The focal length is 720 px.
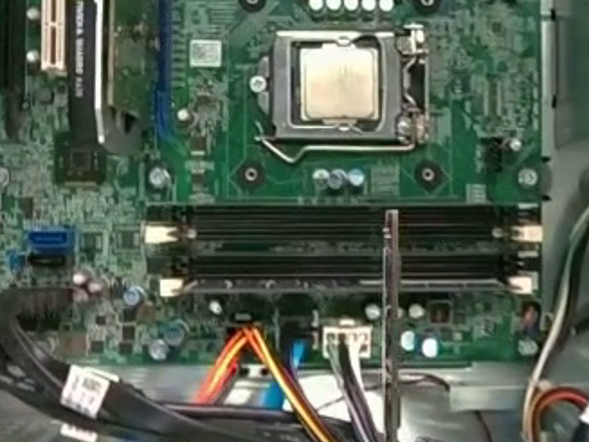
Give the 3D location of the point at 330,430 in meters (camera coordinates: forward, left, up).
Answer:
(0.255, -0.013, -0.074)

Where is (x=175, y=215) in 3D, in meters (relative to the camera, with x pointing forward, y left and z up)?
(0.293, 0.047, 0.002)

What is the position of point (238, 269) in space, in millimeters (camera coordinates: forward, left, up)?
(299, 23, -20)

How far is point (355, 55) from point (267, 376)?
0.460ft

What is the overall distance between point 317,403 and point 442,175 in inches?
4.28

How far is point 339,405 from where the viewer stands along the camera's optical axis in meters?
0.283

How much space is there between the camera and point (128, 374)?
30.9 cm

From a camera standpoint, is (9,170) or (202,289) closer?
(202,289)

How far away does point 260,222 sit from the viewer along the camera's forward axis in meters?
0.301

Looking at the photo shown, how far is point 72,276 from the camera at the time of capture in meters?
0.301

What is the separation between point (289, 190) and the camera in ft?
1.002

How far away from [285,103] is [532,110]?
0.350 feet

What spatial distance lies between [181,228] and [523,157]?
5.81 inches

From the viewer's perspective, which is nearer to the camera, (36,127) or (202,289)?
(202,289)

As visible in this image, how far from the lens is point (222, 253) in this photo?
0.989 ft

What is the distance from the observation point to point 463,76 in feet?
0.993

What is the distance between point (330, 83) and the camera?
0.980 ft

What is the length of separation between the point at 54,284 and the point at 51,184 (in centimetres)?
4.2

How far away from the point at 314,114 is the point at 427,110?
1.91 inches

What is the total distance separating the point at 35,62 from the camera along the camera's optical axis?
0.300 m
